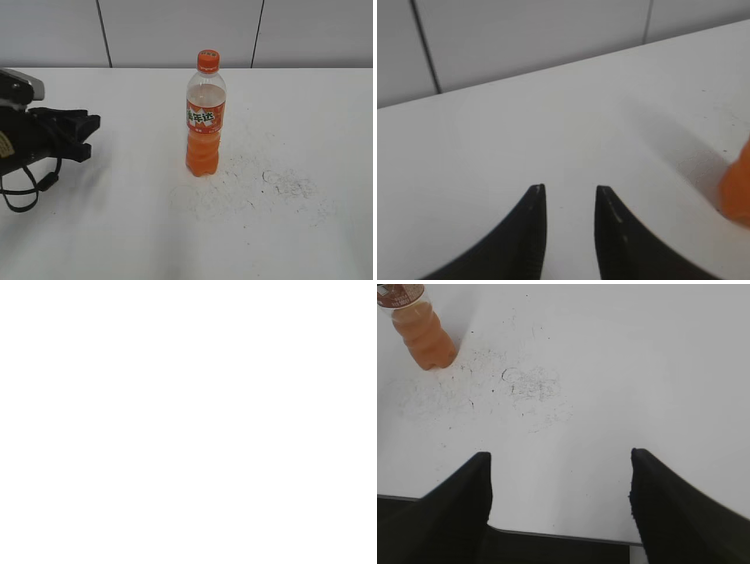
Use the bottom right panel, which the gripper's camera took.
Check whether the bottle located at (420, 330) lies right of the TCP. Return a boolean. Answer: False
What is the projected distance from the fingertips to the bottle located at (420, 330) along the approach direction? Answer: About 28.8 cm.
